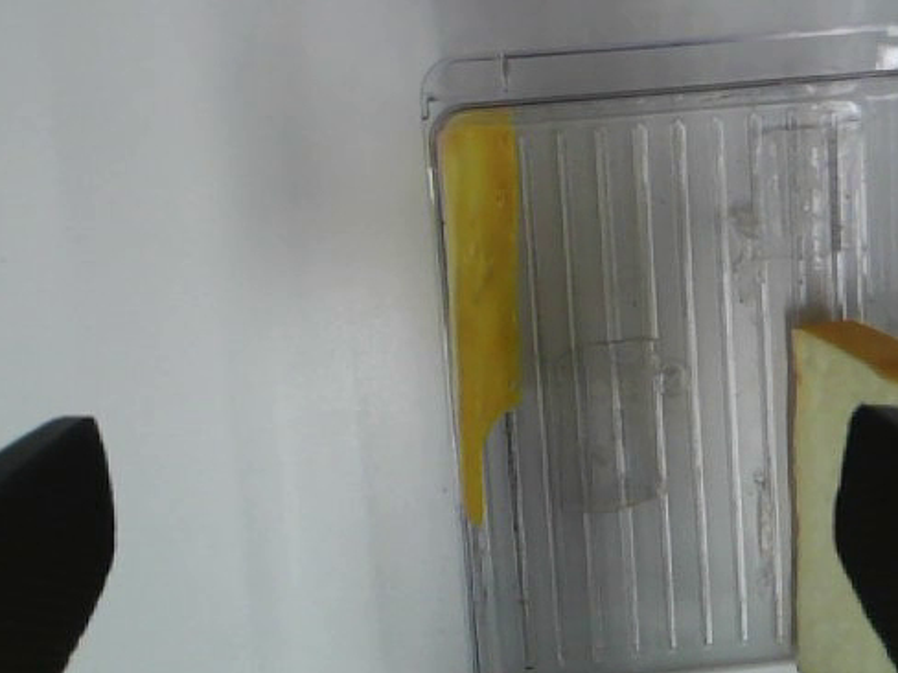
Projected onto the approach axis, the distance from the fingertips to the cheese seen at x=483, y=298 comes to 5 inches.
